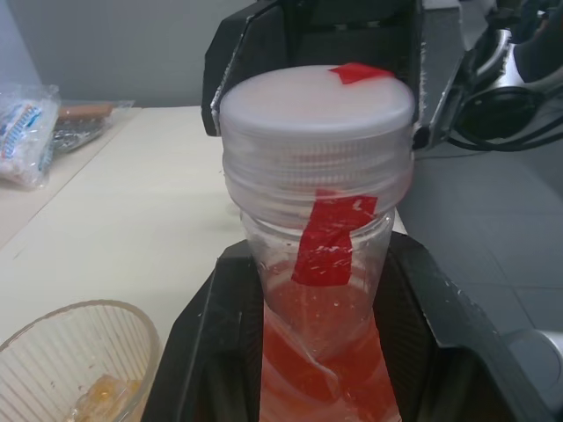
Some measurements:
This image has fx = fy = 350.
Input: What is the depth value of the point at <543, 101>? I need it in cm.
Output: It's 24.1 centimetres away.
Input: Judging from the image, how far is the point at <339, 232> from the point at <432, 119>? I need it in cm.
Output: About 2.7 centimetres, straight-line.
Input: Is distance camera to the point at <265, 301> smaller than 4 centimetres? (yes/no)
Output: no
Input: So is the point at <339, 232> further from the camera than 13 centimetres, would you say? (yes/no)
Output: no
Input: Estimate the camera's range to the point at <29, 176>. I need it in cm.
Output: Estimated at 40.4 centimetres.
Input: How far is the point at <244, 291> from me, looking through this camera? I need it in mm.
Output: Its depth is about 64 millimetres.
